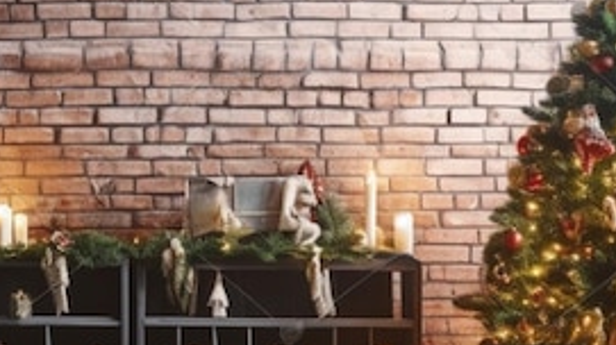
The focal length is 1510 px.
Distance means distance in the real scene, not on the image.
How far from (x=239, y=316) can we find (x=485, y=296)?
1.18 meters

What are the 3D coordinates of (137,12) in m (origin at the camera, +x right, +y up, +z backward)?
(-0.77, 0.72, -6.75)

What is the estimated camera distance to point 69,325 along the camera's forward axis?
627 cm

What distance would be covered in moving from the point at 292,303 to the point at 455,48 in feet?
4.50

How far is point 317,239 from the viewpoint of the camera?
243 inches

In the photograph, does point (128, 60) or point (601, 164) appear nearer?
point (601, 164)

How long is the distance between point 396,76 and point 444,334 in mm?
1174

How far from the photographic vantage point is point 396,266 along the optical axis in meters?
6.20

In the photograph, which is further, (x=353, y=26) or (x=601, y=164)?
(x=353, y=26)

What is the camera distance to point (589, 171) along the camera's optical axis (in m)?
5.67

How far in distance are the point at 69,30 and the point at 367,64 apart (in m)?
1.35

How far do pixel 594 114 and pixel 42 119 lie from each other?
2487mm

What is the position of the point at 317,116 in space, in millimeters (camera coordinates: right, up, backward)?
(40, 249, -6751)

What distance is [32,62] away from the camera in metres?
6.70

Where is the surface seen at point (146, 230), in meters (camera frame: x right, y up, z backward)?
(-0.72, -0.26, -6.69)

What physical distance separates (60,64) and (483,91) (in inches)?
74.8

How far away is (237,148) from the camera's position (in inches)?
265

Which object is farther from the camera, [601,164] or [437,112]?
[437,112]

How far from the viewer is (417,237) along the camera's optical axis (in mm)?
6744

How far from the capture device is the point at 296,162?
6726 millimetres

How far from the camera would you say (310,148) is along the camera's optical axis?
674 centimetres
